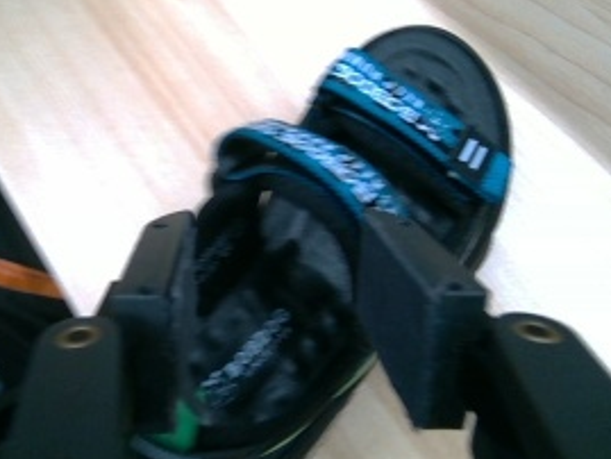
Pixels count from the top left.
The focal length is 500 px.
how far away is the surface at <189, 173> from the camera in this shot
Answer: About 21.6 cm.
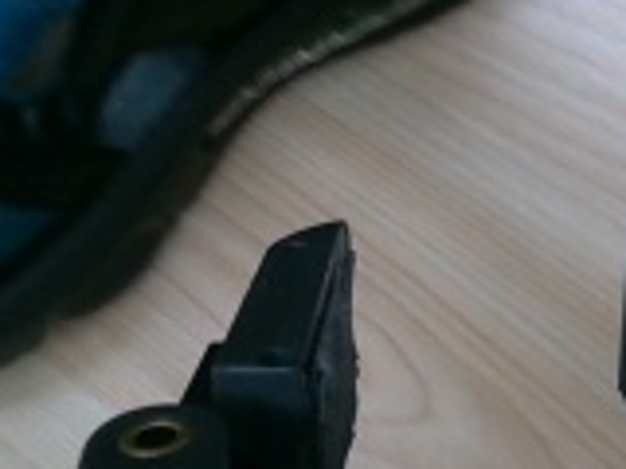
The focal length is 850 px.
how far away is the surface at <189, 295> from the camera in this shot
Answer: About 18.1 cm.
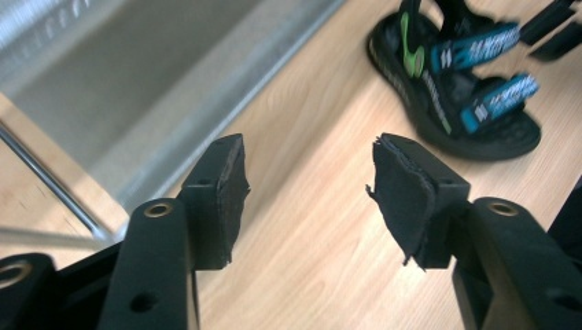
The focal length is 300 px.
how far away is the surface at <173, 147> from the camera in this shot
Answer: About 30.2 cm.
